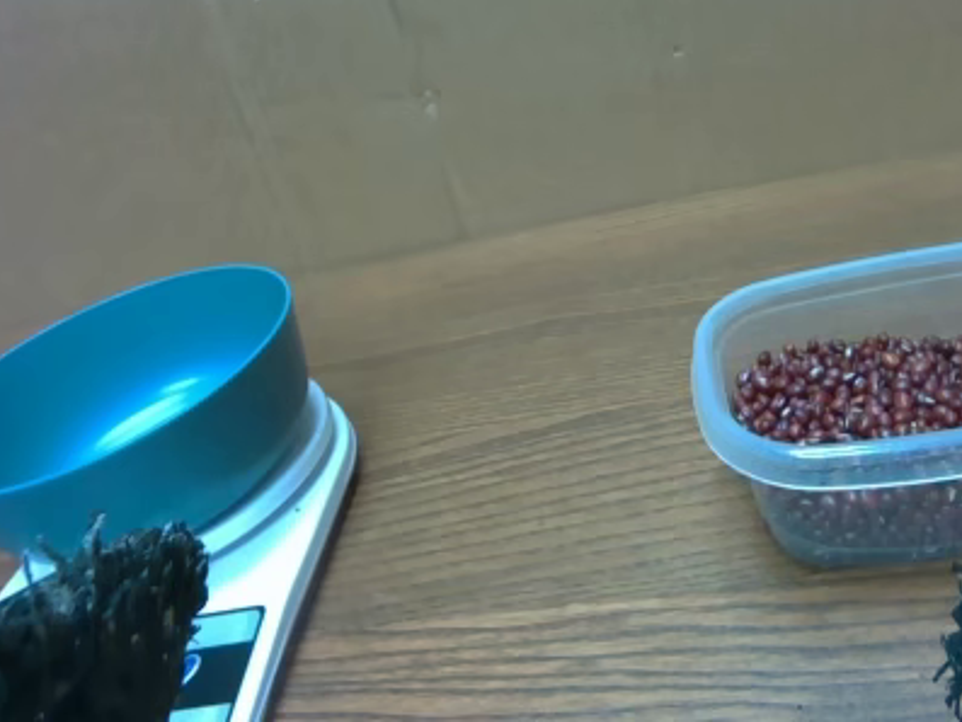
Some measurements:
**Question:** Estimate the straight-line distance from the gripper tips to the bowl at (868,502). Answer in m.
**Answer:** The fingertips are 0.194 meters from the bowl at (868,502).

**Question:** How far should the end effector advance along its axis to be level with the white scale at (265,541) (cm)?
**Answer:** Around 19.3 centimeters to go.

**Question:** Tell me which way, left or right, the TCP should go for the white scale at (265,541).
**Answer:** Left!

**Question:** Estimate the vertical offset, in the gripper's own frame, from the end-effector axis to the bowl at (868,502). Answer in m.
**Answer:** For the arm to point straight at the bowl at (868,502), its up/down shift in the tool frame is 0.104 meters down.

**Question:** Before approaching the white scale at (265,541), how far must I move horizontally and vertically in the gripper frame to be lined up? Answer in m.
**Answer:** In the gripper's frame, pointing the fingers straight at the white scale at (265,541) calls for a shift of 0.144 meters to the left and 0.176 meters down.

